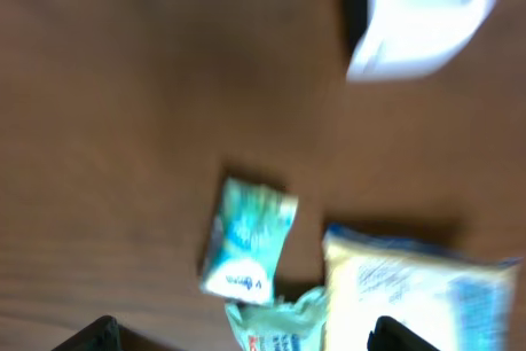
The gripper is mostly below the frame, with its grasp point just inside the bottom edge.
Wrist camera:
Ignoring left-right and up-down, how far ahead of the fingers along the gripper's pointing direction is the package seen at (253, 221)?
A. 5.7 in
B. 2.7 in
A.
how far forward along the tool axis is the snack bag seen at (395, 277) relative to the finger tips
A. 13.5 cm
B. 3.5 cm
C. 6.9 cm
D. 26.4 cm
A.
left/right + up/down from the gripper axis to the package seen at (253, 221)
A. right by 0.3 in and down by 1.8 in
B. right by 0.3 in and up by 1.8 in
A.
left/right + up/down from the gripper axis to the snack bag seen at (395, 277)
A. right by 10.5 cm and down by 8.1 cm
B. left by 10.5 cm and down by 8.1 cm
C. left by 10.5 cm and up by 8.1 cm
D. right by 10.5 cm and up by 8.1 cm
A.
